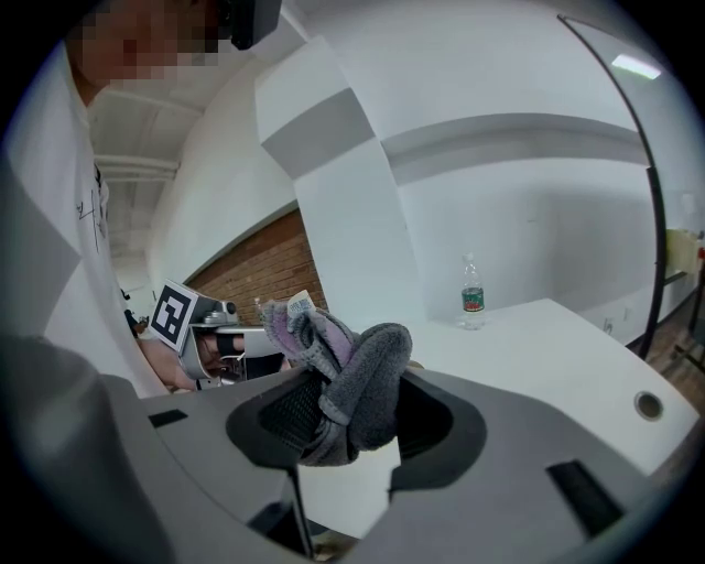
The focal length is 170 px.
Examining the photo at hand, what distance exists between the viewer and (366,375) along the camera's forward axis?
81mm

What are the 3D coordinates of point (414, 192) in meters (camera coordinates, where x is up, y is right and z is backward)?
(0.399, 0.258, -0.671)

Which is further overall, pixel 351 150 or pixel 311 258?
pixel 311 258

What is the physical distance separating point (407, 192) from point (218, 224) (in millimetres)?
1264

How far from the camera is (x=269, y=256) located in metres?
1.034

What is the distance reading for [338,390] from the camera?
0.076 meters

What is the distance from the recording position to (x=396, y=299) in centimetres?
62.5

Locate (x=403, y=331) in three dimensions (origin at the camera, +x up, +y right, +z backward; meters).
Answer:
(-0.029, 0.028, -0.095)

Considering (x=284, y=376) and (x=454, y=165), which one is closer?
(x=284, y=376)

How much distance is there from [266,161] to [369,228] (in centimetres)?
75.3

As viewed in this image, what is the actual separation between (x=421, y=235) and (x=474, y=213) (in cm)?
25.7

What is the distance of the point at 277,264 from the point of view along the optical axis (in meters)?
1.030

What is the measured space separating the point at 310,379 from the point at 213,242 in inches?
58.59

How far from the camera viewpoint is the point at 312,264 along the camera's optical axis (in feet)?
3.095

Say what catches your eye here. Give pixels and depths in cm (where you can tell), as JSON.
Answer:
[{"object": "water bottle", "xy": [473, 296]}, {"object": "cloth", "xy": [356, 381], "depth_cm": 7.8}]

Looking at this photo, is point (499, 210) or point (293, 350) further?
point (499, 210)

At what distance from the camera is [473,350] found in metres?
0.360

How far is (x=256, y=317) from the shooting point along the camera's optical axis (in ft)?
3.994
